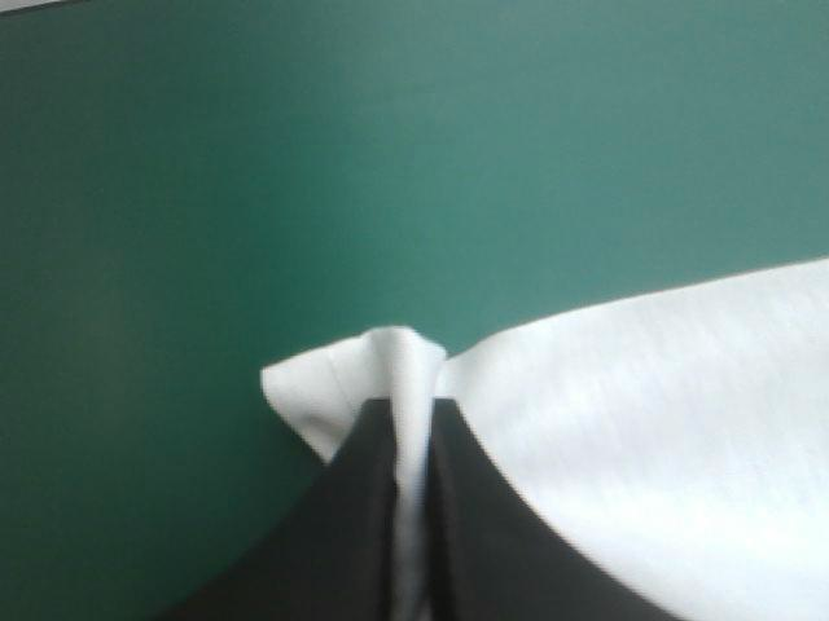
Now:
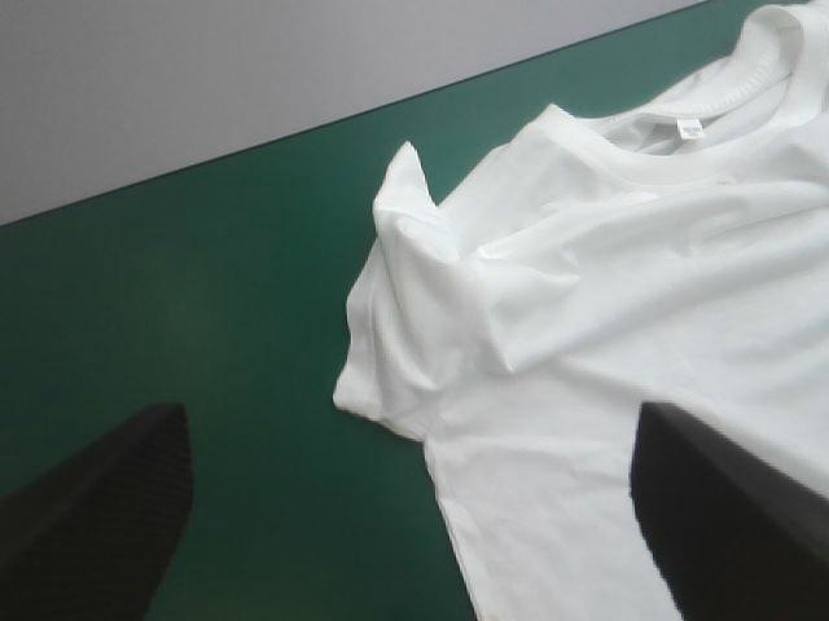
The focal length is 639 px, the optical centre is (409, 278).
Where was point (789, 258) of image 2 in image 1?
out of view
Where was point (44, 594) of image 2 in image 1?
on the gripper
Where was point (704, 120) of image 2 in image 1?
out of view
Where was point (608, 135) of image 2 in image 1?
out of view
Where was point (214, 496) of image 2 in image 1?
out of view
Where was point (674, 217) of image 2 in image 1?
out of view
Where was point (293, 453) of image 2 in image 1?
out of view
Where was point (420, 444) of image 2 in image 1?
out of view
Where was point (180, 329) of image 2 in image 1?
out of view
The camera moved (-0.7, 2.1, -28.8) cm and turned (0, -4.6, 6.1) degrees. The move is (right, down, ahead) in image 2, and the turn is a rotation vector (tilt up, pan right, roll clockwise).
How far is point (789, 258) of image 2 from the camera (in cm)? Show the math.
In image 1: out of view, so can't triangulate
Estimated depth: about 37.6 cm
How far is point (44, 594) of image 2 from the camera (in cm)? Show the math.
In image 1: it moves with the camera, so can't triangulate
Estimated depth: about 7.6 cm
